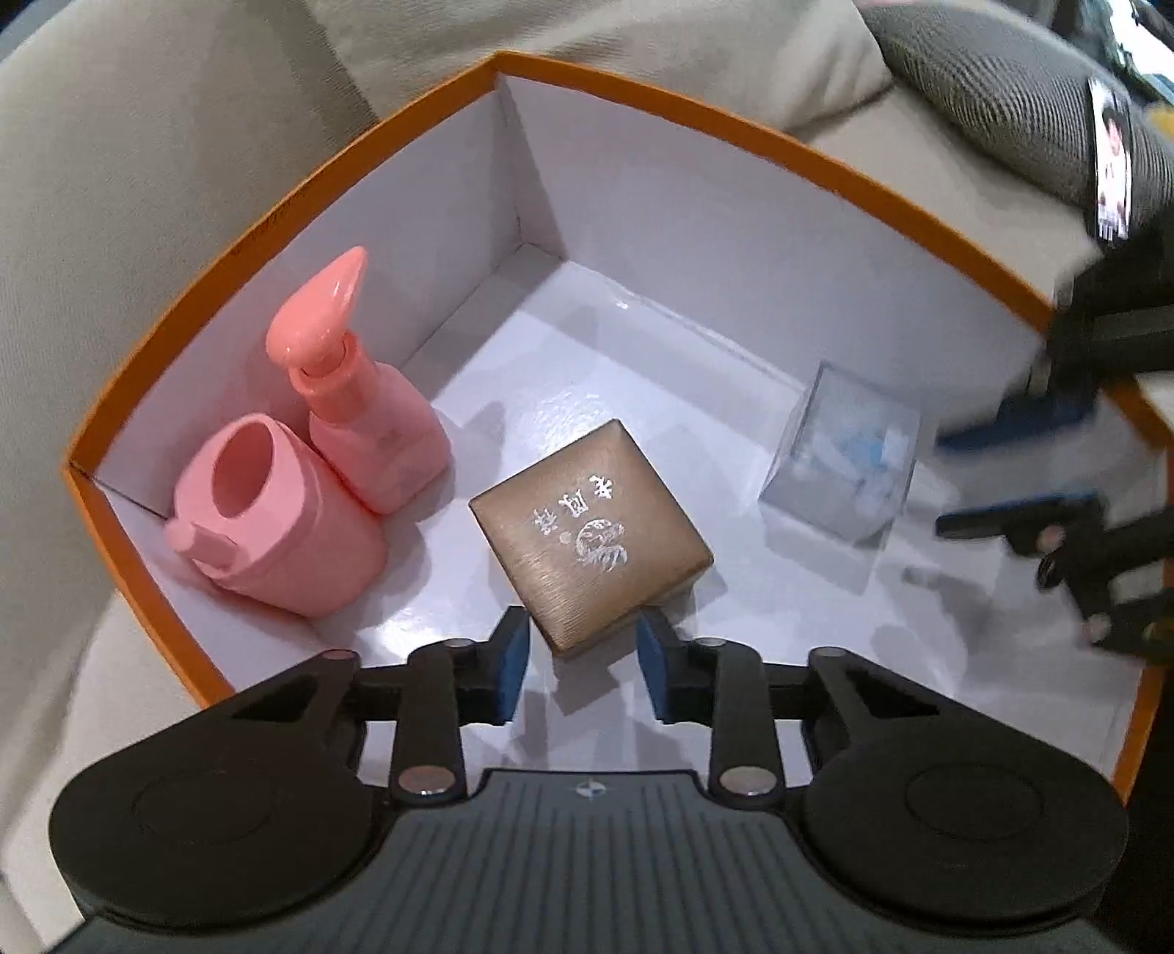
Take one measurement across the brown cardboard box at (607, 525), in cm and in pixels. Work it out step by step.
Real size ≈ 5.1 cm
Edge pixels: (513, 583), (667, 490)
Apparent size = √((667 - 513)² + (583 - 490)²) = 180 px
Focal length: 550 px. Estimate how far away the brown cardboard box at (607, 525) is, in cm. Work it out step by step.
Distance from the camera = focal length · real size / apparent size = 550 · 5.1 / 180 = 15.6 cm
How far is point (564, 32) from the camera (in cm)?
19.7
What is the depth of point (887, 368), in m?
0.185
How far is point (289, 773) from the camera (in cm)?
5.6
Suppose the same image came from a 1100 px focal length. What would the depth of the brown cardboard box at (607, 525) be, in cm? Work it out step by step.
Distance from the camera = focal length · real size / apparent size = 1100 · 5.1 / 180 = 31.2 cm
